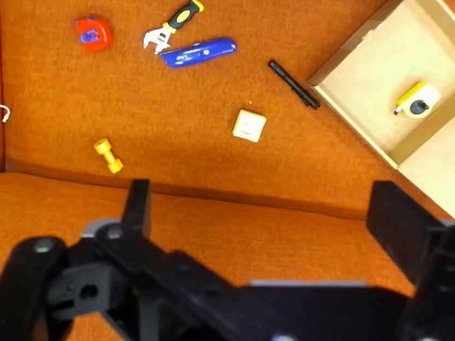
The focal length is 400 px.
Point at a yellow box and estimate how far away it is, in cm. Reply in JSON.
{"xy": [249, 125], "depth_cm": 79.5}
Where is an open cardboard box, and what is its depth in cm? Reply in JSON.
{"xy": [390, 56], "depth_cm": 76.3}
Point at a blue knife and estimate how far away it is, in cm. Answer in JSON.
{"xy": [198, 53], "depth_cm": 74.9}
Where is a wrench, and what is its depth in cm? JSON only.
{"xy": [179, 22], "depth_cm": 73.7}
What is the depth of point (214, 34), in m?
0.754
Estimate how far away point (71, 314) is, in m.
0.114
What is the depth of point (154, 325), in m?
0.099
